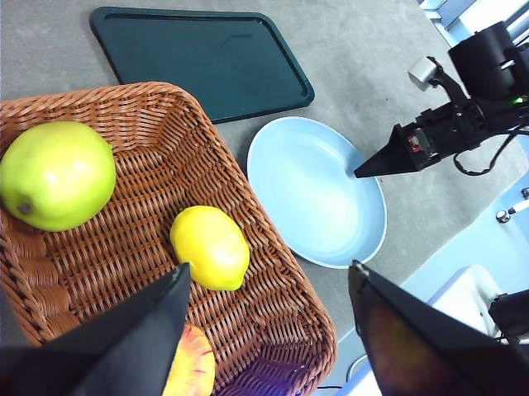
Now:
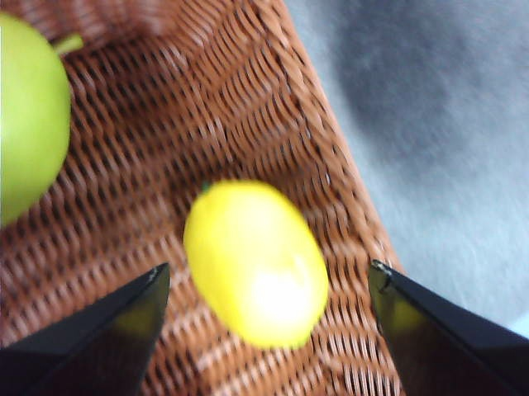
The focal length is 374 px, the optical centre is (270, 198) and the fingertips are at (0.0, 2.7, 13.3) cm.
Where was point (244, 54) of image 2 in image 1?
[196, 151]
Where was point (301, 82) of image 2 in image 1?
[226, 160]
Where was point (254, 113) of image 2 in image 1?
[203, 179]
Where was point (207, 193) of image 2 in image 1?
[184, 211]
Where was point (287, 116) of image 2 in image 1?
[220, 177]
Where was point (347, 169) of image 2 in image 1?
[253, 197]
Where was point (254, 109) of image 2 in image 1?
[202, 177]
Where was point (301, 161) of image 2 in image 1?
[229, 198]
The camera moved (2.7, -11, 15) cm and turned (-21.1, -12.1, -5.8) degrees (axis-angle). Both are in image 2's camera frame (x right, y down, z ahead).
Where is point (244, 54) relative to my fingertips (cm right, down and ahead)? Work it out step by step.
In image 1: (196, 151)
Lens distortion: small
Without the rotation = (196, 151) rotated by (21.1, 12.1, 5.8) degrees = (286, -5)
Disparity in y = -5 - 54 = -59 px
Pixels from centre = -5 - 198 = -203 px
Depth = (focal length * move down - pixels from centre * move ahead) / disparity = (374 * (-11) - (-203) * 15) / (-59) = (-4114 - (-3045)) / (-59) = -1069 / (-59) = 18.1 cm
Right of the camera = (x - centre x) * depth / focal length = (244 - 270) * 18.1 / 374 = -1.3 cm
Down from the camera = (y - centre y) * depth / focal length = (54 - 198) * 18.1 / 374 = -7.0 cm
From the fingertips = (right, down, depth) - fingertips = (-1.3, -7.0, 18.1) - (0.0, 2.7, 13.3) = (-1.3, -9.7, 4.8) cm
Between the fingers? no
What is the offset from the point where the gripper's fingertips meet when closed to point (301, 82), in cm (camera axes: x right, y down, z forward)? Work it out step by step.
In image 1: (226, 160)
Lens distortion: small
Without the rotation = (226, 160) rotated by (21.1, 12.1, 5.8) degrees = (318, 7)
Disparity in y = 7 - 82 = -75 px
Pixels from centre = 7 - 198 = -191 px
Depth = (focal length * move down - pixels from centre * move ahead) / disparity = (374 * (-11) - (-191) * 15) / (-75) = (-4114 - (-2865)) / (-75) = -1249 / (-75) = 16.7 cm
Right of the camera = (x - centre x) * depth / focal length = (301 - 270) * 16.7 / 374 = 1.4 cm
Down from the camera = (y - centre y) * depth / focal length = (82 - 198) * 16.7 / 374 = -5.2 cm
From the fingertips = (right, down, depth) - fingertips = (1.4, -5.2, 16.7) - (0.0, 2.7, 13.3) = (1.4, -7.9, 3.4) cm
Between the fingers? no
